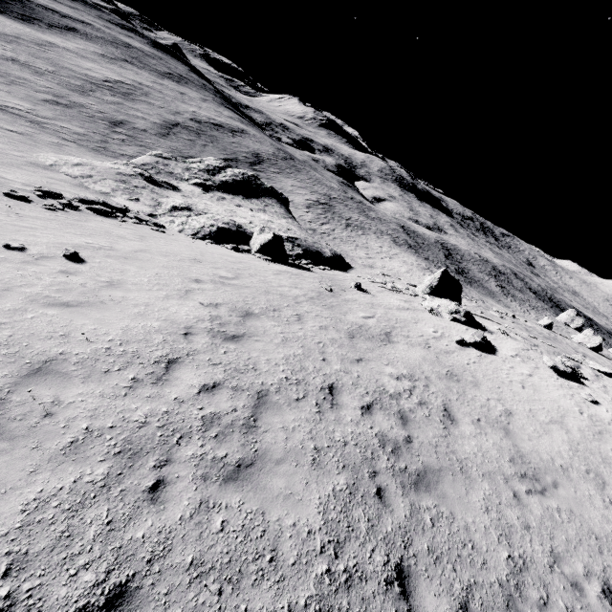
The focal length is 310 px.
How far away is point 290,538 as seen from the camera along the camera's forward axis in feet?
15.5

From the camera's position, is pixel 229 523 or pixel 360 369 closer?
pixel 229 523

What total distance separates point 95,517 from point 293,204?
59203 millimetres

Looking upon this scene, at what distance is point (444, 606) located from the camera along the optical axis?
4.82 meters

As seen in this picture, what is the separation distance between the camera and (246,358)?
814 centimetres

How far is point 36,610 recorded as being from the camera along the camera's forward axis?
3166mm

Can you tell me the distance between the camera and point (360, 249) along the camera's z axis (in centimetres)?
5022

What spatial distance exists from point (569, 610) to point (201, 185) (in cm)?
3929

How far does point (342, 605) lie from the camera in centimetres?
430

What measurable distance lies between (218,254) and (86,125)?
138 ft

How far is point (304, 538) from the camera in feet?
15.8

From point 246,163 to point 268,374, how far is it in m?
67.3

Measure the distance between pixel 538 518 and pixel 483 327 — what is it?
483 inches

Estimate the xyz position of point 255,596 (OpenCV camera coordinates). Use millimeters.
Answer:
(-657, 3797, 4004)

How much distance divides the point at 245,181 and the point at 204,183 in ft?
22.8

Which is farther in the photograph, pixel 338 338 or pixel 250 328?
pixel 338 338

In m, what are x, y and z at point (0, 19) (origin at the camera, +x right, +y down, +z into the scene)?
(-75.19, -70.49, 75.31)

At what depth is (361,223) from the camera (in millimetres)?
68000

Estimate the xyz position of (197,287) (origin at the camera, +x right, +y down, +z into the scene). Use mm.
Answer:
(-3960, -680, 11164)

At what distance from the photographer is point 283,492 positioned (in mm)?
5312

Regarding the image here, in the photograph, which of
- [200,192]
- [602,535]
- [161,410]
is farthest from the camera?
[200,192]

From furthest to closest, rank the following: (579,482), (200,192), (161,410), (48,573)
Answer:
(200,192)
(579,482)
(161,410)
(48,573)

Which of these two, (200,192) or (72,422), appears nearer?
(72,422)
